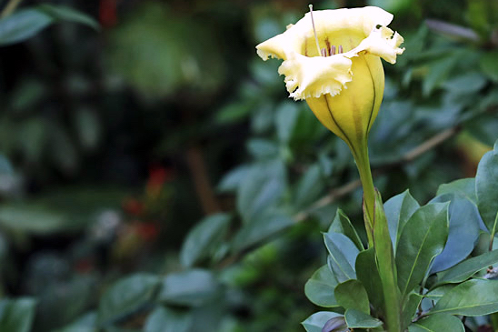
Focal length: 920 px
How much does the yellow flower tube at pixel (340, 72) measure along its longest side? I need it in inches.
Estimated 6.9 in.

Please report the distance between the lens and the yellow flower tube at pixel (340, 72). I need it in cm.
Roughly 71.5 cm.

